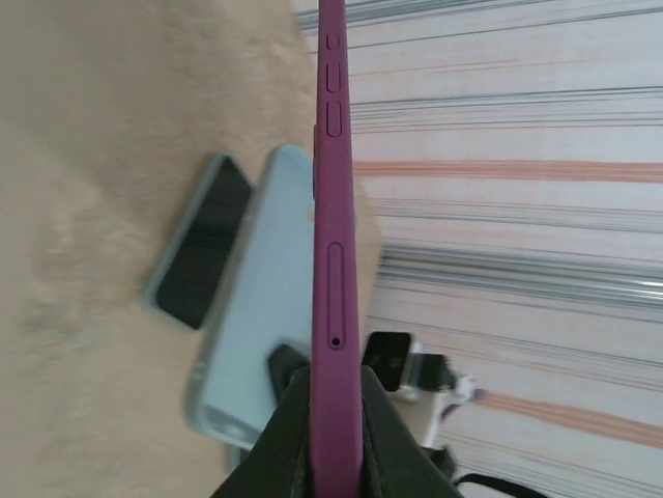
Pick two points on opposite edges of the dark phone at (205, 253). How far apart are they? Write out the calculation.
Actual size: about 14.1 cm
Edge pixels: (174, 317), (244, 177)
Size in the image = sqrt((244 - 174)^2 + (317 - 177)^2) = 157 px
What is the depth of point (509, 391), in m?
0.731
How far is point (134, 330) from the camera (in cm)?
29.3
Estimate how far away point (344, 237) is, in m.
0.078
